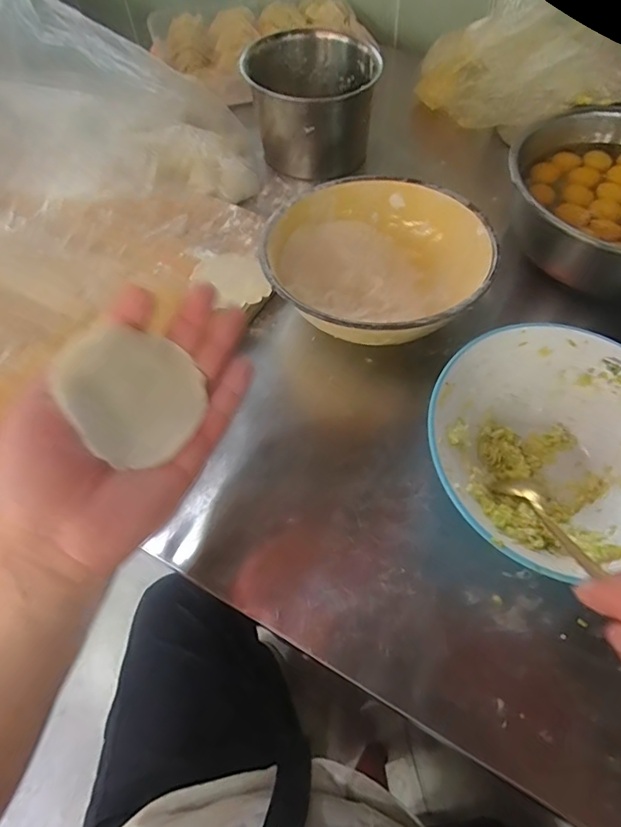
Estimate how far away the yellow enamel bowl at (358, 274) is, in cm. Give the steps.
Opposite edges: (259, 257), (499, 257)
True span ≈ 21.8 cm
Apparent span = 499 - 259 = 240 px
Focal length ≈ 490 px
Depth = focal length × true span / apparent span = 490 × 21.8 / 240 = 44.5 cm
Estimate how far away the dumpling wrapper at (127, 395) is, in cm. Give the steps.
Opposite edges: (73, 340), (182, 449)
True span ≈ 8.2 cm
Apparent span = √((182 - 73)² + (449 - 340)²) = 154 px
Depth = focal length × true span / apparent span = 490 × 8.2 / 154 = 26.1 cm
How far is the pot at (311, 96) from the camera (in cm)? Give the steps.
Opposite edges: (311, 28), (311, 181)
True span ≈ 17.7 cm
Apparent span = 181 - 28 = 153 px
Depth = focal length × true span / apparent span = 490 × 17.7 / 153 = 56.7 cm
